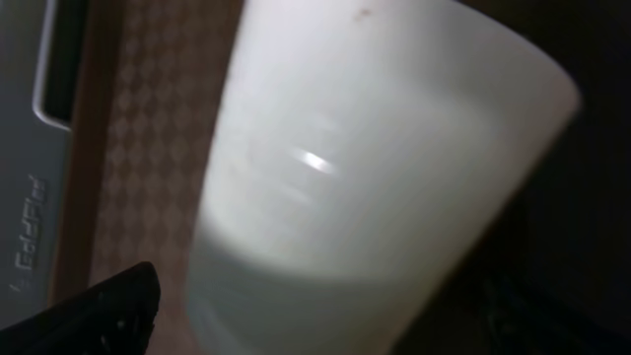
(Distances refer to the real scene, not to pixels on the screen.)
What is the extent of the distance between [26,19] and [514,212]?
0.26 m

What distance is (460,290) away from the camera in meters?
0.10

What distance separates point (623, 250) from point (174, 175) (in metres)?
0.18

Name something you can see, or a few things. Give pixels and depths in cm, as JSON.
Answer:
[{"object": "grey dish rack", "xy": [24, 232], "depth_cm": 17.2}]

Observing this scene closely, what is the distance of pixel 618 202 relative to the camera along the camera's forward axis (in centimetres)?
8.6

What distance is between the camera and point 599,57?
92mm

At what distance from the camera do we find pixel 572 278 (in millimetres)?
90

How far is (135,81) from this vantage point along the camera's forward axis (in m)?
0.20

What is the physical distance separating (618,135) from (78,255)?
0.814 ft

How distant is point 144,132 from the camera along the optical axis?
0.19m

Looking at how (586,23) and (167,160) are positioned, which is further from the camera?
(167,160)

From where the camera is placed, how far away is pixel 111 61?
0.20 m

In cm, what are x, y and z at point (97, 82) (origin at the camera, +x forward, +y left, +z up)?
(19.9, 13.5, 5.9)

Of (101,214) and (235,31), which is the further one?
(101,214)

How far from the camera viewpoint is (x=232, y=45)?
6.45 inches

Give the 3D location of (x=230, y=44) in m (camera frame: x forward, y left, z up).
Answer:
(0.165, 0.043, 0.068)

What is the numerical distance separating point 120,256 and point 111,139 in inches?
2.87

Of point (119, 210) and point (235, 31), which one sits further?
point (119, 210)
